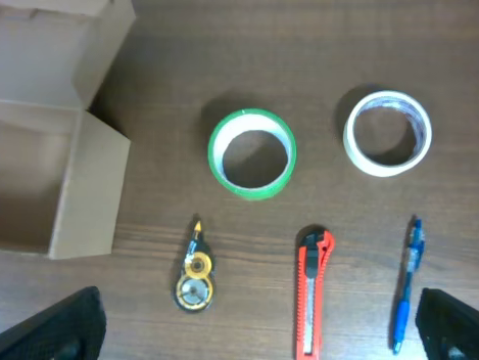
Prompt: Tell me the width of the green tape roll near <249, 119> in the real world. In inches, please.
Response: 3.5

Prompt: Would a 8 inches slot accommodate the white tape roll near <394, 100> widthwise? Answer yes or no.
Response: yes

